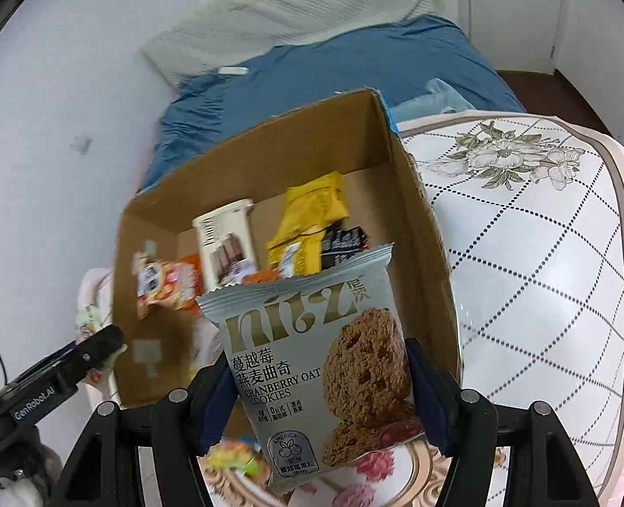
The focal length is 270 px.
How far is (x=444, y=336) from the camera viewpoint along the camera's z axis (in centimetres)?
15.2

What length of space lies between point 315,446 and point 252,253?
231 mm

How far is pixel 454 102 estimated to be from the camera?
558 mm

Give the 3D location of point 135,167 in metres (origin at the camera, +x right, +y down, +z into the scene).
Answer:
(-0.783, -0.391, 0.969)

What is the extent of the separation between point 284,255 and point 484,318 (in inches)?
7.62

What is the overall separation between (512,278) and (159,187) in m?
0.368

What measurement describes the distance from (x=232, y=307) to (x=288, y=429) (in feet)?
0.177

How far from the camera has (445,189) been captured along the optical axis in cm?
23.2

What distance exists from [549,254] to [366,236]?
0.579 ft

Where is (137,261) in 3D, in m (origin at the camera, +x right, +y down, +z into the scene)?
(-0.233, 0.007, 0.307)

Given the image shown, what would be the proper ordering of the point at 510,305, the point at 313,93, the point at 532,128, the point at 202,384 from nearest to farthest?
the point at 202,384
the point at 510,305
the point at 532,128
the point at 313,93

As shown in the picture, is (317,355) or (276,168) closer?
(317,355)

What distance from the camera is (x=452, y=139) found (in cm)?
28.3

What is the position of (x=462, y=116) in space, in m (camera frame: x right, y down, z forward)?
(0.203, -0.193, 0.295)

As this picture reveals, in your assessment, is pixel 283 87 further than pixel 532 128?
Yes

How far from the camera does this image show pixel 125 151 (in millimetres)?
912

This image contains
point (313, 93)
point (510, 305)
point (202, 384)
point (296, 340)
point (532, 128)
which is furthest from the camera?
point (313, 93)

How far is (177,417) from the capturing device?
0.060m

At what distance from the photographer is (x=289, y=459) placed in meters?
0.084

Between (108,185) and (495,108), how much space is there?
1405 mm

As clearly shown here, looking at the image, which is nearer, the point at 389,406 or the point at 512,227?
the point at 389,406

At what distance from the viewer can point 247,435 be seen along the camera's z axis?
0.157m

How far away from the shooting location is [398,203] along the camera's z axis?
0.261 m
